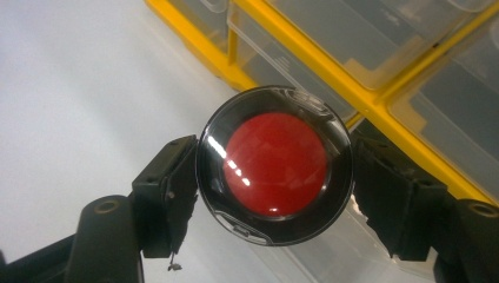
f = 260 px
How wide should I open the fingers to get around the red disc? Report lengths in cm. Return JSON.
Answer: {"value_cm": 3.3}
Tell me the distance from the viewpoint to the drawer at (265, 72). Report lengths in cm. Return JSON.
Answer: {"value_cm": 22.7}
